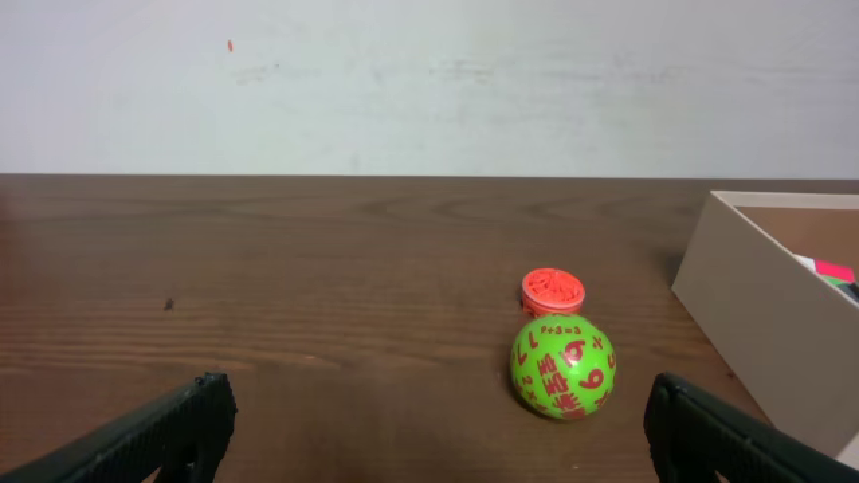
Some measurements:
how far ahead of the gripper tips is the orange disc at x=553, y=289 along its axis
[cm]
24.2 cm
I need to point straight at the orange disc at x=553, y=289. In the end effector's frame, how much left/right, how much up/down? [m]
right 0.101 m, down 0.125 m
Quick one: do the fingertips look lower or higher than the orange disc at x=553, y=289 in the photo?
lower
